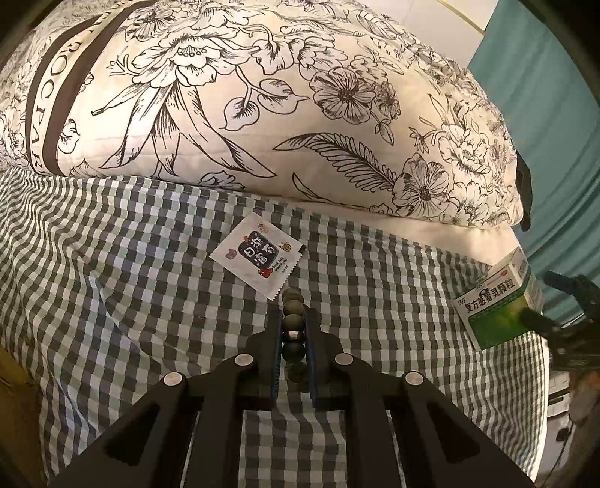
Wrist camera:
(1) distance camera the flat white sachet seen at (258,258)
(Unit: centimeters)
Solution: 19.8 cm
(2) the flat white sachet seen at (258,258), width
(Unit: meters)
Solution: 0.065 m
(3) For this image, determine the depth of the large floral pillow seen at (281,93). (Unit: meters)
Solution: 0.174 m
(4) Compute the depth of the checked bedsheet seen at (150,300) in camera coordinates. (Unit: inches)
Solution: 6.1 in
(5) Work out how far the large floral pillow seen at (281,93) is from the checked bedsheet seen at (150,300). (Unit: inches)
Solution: 8.3 in
